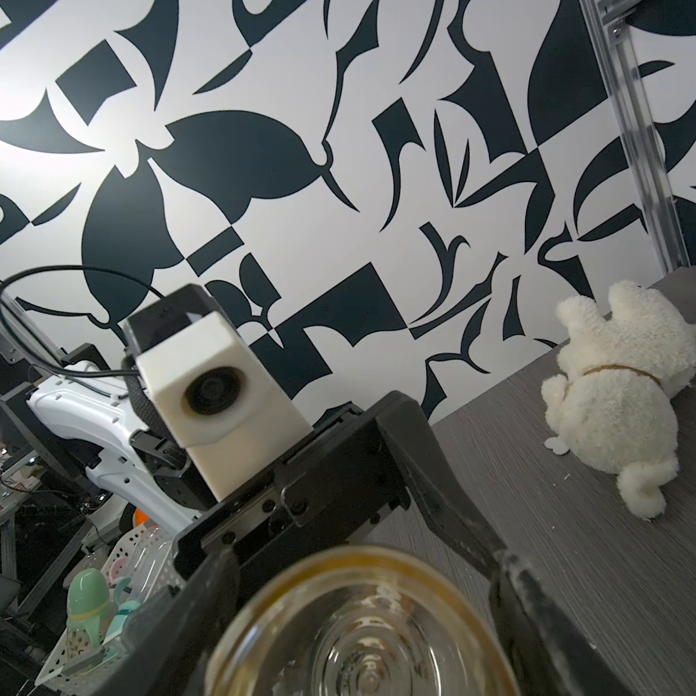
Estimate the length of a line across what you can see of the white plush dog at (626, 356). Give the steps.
Physical span ≈ 22.4 cm
Edges: (594, 468), (646, 288)
Span in pixels = sqrt((646 - 594)^2 + (468 - 288)^2) = 187 px
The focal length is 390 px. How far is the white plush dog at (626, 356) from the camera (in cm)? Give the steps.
Distance from the camera = focal length * physical span / span in pixels = 390 * 22.4 / 187 = 46.7 cm
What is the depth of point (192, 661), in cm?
7.0
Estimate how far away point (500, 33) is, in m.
0.59
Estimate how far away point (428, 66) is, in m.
0.59
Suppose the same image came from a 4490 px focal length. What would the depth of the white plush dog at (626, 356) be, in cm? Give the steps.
Distance from the camera = focal length * physical span / span in pixels = 4490 * 22.4 / 187 = 537.8 cm
